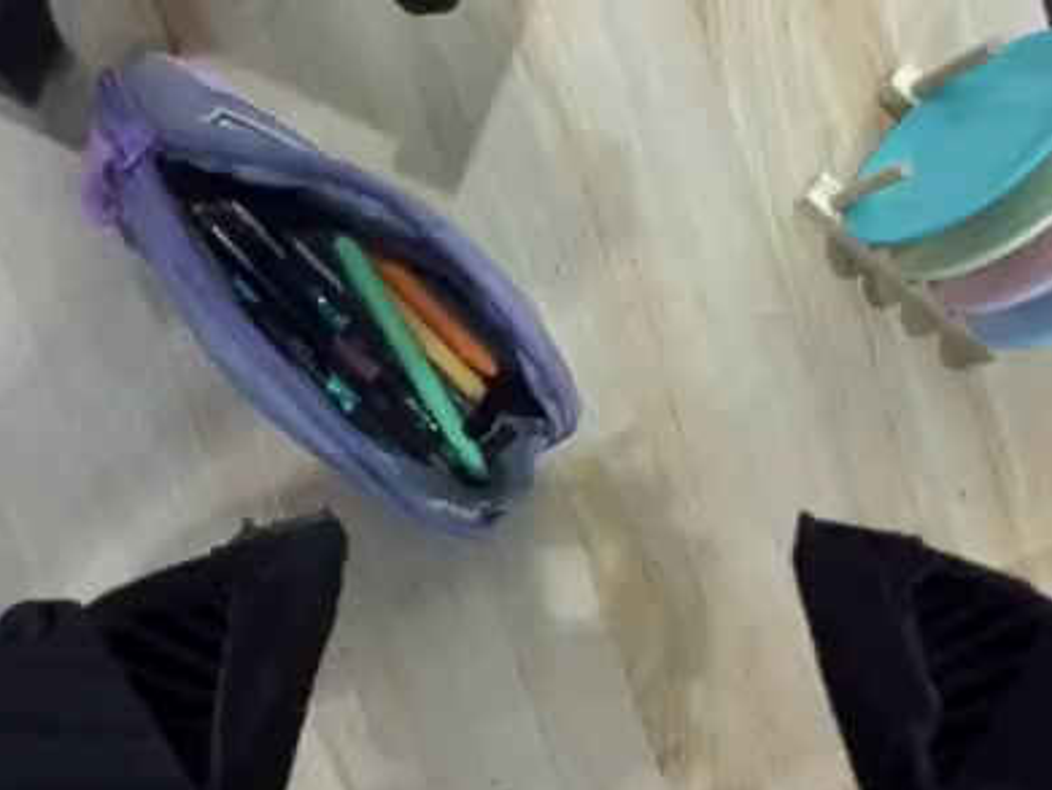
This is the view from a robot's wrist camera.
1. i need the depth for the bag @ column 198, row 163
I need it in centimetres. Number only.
33.6
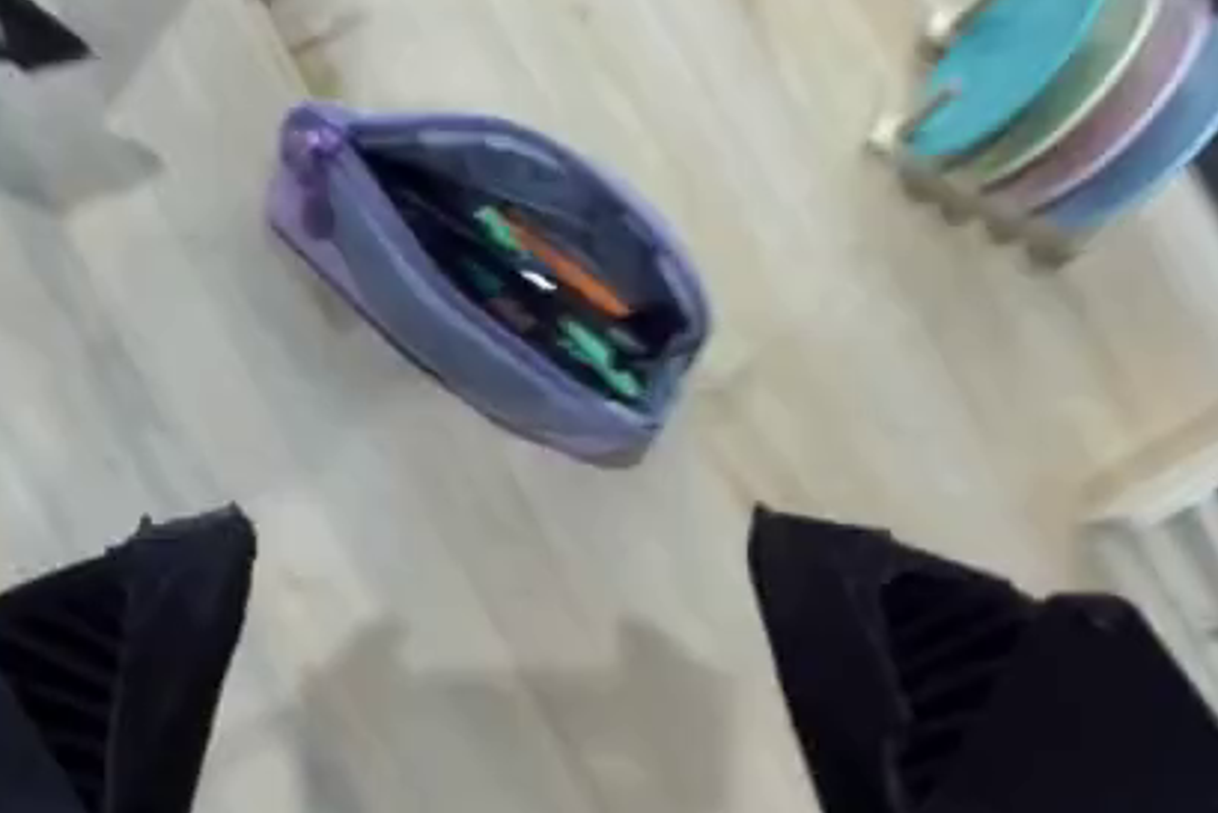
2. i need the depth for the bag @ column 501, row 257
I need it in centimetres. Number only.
51.1
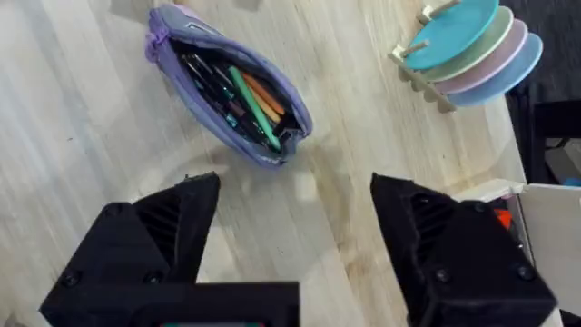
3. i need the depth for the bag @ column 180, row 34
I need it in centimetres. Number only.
32.2
